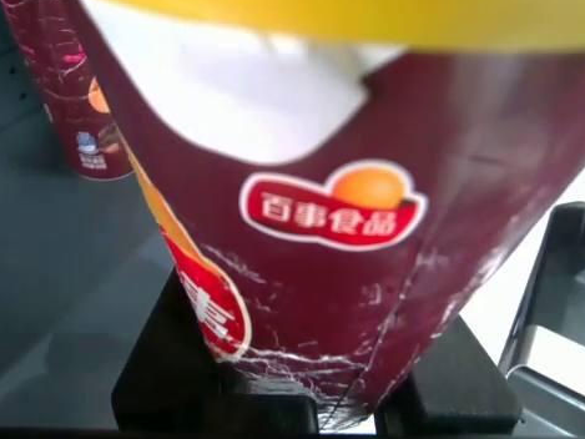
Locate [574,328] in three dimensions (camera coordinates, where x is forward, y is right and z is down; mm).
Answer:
(411, 266, 103)

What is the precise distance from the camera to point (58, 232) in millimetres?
272

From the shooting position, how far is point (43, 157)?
299 mm

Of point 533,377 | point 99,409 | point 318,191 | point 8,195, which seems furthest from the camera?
point 533,377

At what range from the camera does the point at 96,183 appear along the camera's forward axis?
0.984 ft

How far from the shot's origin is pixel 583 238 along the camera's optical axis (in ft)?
1.55

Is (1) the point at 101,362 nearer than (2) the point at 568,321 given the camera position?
Yes

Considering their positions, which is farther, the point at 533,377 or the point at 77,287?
the point at 533,377

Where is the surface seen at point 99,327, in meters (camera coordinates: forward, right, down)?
(0.245, -0.119, 0.067)

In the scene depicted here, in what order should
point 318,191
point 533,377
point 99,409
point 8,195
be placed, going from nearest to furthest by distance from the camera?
point 318,191
point 99,409
point 8,195
point 533,377

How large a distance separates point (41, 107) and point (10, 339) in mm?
192

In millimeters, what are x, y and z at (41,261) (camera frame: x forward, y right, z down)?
(257, -164, 27)

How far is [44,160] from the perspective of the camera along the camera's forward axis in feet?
0.98

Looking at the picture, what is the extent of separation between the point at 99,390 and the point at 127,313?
4.8 cm

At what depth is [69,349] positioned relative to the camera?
233 mm

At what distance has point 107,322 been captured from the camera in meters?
0.25

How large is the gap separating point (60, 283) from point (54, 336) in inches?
1.36

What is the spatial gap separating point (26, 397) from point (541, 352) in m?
0.41

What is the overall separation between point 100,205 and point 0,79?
0.11 meters

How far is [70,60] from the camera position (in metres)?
0.22

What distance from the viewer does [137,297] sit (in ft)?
0.86

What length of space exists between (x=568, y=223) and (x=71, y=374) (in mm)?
508

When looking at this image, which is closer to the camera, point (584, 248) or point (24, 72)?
point (24, 72)
